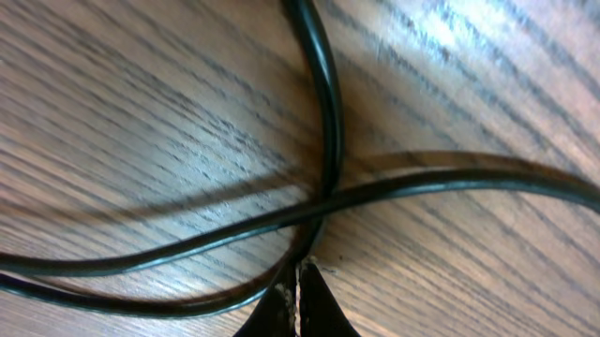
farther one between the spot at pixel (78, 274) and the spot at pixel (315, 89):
the spot at pixel (78, 274)
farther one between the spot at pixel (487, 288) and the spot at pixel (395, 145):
the spot at pixel (487, 288)
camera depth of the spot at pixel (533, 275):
97 millimetres
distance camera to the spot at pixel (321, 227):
89 millimetres
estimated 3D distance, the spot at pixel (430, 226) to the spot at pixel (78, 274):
122 millimetres
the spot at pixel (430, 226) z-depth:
87 millimetres
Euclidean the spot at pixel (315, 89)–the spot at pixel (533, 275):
93 millimetres
